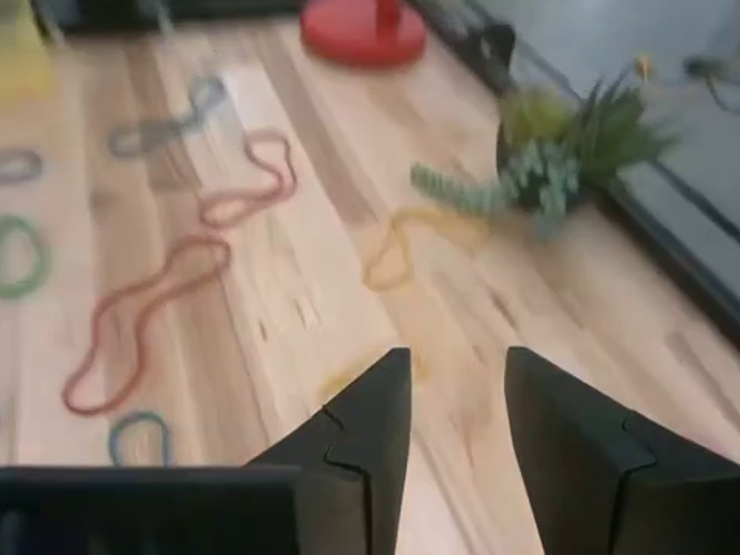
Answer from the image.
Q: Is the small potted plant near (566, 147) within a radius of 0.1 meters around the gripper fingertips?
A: no
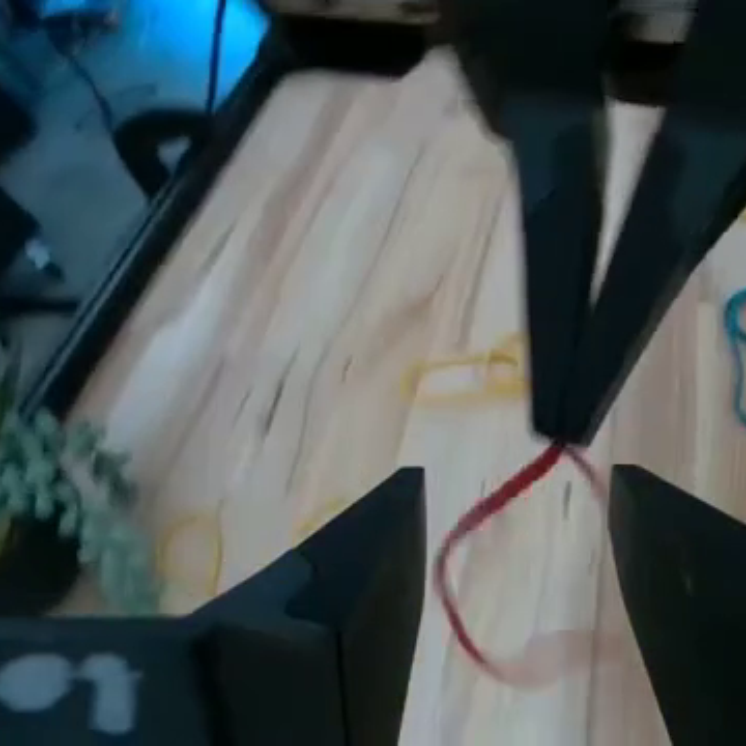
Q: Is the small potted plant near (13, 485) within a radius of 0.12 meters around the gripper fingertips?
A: no
